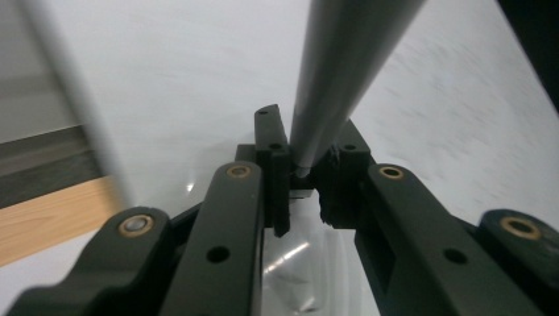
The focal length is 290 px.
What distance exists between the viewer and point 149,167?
97mm

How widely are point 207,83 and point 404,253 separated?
0.307 ft

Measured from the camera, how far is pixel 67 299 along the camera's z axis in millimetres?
42

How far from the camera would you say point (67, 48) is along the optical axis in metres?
0.095

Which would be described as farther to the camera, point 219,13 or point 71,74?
point 219,13

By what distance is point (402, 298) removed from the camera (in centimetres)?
6.0

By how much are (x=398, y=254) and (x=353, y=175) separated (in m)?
0.030

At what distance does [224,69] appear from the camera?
12.1cm

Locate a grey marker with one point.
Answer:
[343,73]

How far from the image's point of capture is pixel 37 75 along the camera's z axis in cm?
113.7

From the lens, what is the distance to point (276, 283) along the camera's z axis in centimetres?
10.7

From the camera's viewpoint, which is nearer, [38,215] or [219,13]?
[219,13]

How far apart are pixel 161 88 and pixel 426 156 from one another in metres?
0.150

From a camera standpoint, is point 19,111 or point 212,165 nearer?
point 212,165

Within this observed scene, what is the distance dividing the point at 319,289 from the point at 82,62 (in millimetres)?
120

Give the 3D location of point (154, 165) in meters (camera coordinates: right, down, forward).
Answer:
(-0.043, 0.002, 0.098)

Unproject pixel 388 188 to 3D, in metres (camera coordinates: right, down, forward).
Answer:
(0.028, 0.008, 0.073)

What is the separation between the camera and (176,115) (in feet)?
0.348
